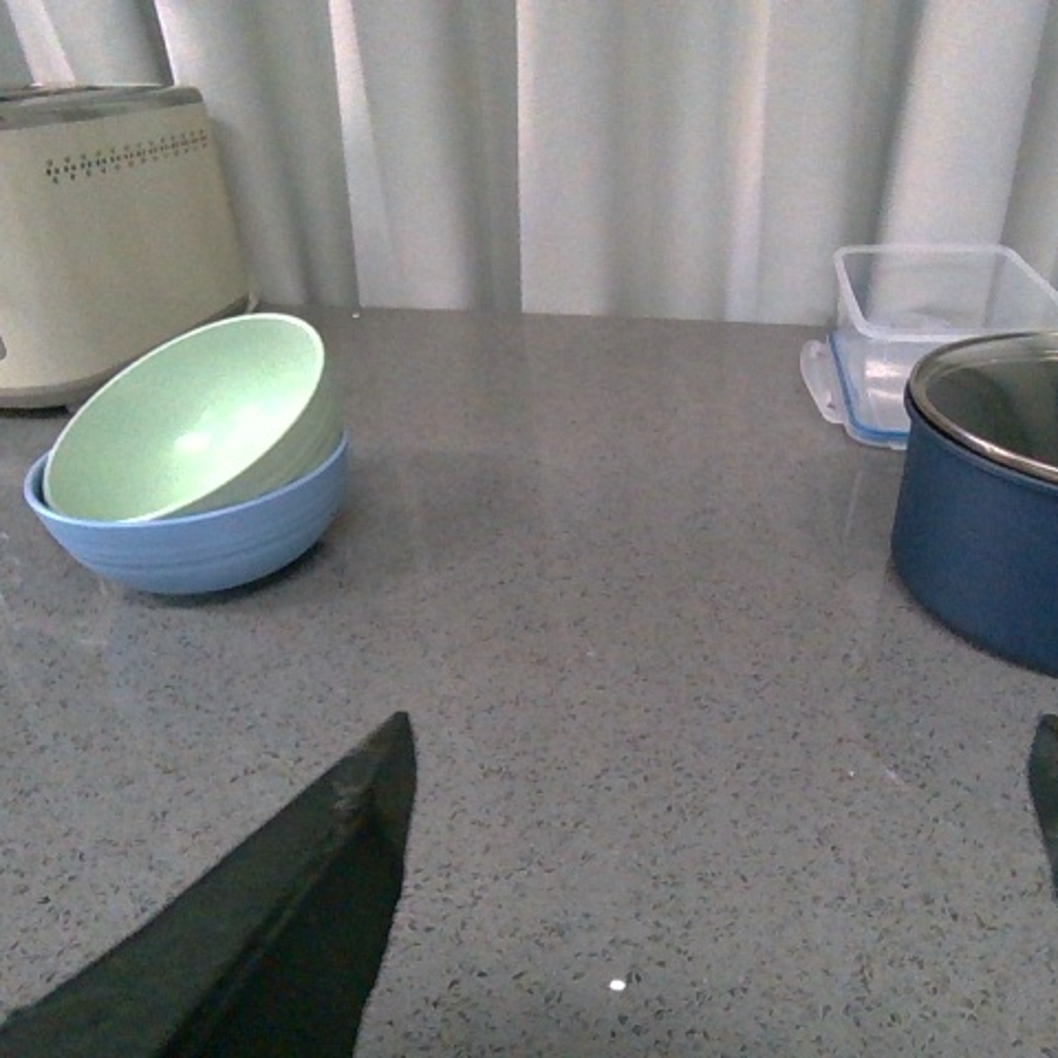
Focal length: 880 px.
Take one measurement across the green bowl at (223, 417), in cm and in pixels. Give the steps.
True size ~ 13.1 cm
Opposite edges: (46, 464), (332, 382)
Apparent size = sqrt((332 - 46)**2 + (464 - 382)**2) = 298 px
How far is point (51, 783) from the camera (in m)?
0.299
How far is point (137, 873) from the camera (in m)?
0.267
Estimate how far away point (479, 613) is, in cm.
38.1
